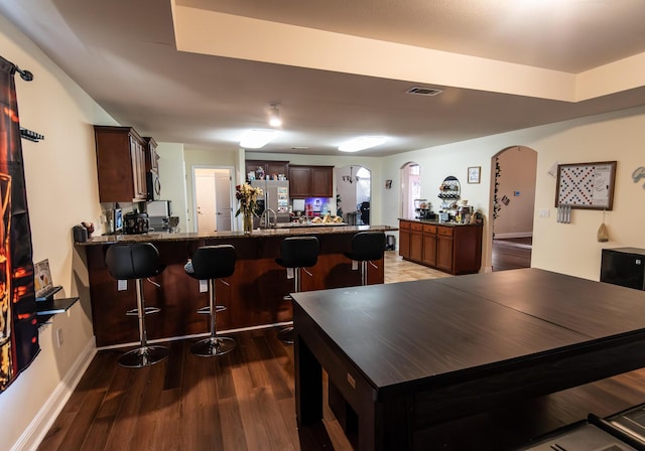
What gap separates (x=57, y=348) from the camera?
230 cm

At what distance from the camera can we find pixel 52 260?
7.55 ft

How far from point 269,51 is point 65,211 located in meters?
1.97

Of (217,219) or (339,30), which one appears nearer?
(339,30)

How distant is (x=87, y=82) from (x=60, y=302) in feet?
6.28

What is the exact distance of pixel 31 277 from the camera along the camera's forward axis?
1.80 metres

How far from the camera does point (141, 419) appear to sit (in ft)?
7.00

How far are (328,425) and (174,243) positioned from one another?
2.22 m

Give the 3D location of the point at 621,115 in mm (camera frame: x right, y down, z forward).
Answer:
(3571, -1319, 3900)

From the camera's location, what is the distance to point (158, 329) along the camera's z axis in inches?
130

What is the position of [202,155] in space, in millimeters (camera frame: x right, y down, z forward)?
(-2851, -1658, 7727)

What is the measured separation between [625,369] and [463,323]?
777 millimetres

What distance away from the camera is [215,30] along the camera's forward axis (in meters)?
2.21

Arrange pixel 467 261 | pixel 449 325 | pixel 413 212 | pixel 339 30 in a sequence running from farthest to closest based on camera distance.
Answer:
pixel 413 212 → pixel 467 261 → pixel 339 30 → pixel 449 325

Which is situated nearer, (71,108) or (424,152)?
(71,108)

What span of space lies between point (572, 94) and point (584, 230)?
1927 millimetres

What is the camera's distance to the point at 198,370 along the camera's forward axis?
2711mm

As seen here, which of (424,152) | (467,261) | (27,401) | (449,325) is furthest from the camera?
(424,152)

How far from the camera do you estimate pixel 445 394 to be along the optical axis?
3.65ft

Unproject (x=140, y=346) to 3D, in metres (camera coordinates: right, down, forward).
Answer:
(-1.69, 1.13, 3.03)

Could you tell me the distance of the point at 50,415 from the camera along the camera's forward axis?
6.90 feet

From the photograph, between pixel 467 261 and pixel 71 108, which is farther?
pixel 467 261

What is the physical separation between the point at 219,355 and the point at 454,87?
10.6ft
